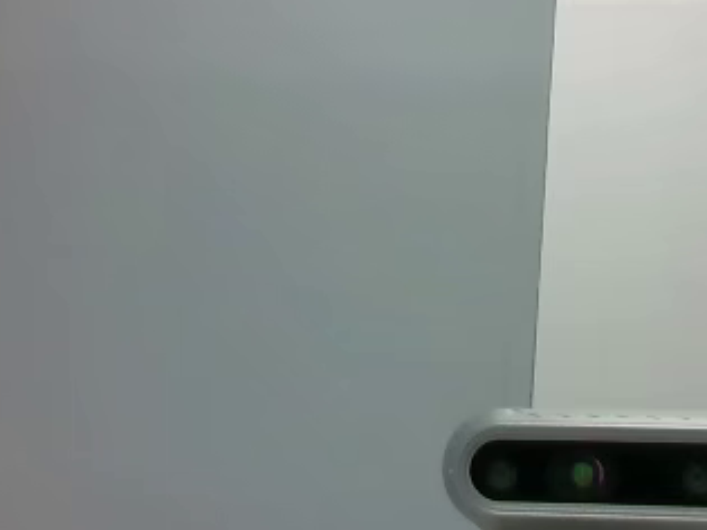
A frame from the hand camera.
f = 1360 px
Q: Check if pixel x=93, y=436 is closer to camera than pixel x=643, y=23.
A: yes
Q: Of the two, pixel x=586, y=147 and pixel x=387, y=21, which one is farther back?
A: pixel x=586, y=147
Q: How far is pixel x=703, y=99 from where the picture was taken? Roughly is fine.
A: 3546 mm
Q: Estimate the distance from the camera to pixel x=313, y=266. Roughly is fine.
A: 867 mm
